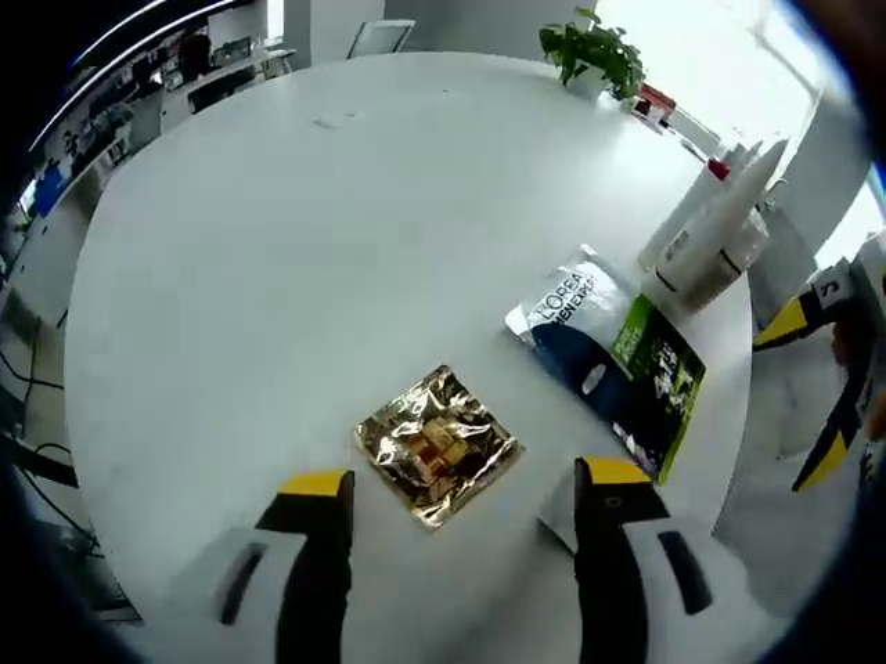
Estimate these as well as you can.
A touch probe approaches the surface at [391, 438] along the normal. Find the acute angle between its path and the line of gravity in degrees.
Approximately 0 deg.
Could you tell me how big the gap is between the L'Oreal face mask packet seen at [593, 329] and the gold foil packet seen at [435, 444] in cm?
Approximately 4.5cm.
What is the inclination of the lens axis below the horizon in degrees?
Approximately 62 deg.
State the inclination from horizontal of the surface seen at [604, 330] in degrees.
Approximately 1 deg.
